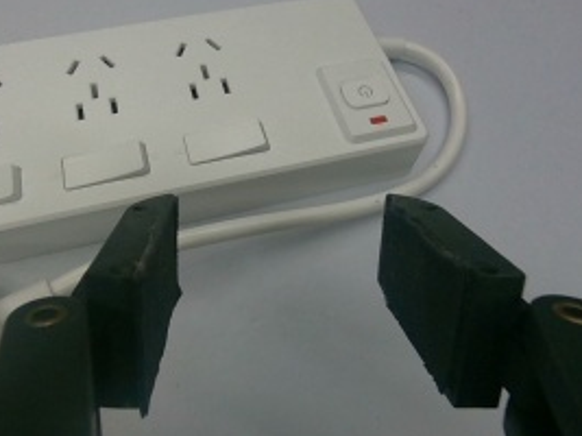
Input: the power button at (365,90) further from lens than pixel (485,116)
a) Yes
b) No
Output: b)
Input: Please report the distance between the lens and pixel (299,168).
a) 332 mm
b) 173 mm
Output: b)
Input: Depth to pixel (306,410), please.
a) 88 mm
b) 158 mm
c) 284 mm
d) 49 mm
Output: b)
Input: Is pixel (286,40) in excess of 80 mm from the lens?
a) Yes
b) No
Output: a)
Input: Are the camera and pixel (397,110) separated by more than 100 mm?
a) Yes
b) No
Output: a)
Input: which is nearer, pixel (406,66) or pixel (356,299)
a) pixel (406,66)
b) pixel (356,299)
Output: b)
Input: What's the distance between the power button at (365,90) and pixel (286,40)?
a) 11 mm
b) 21 mm
c) 41 mm
d) 6 mm
Output: c)
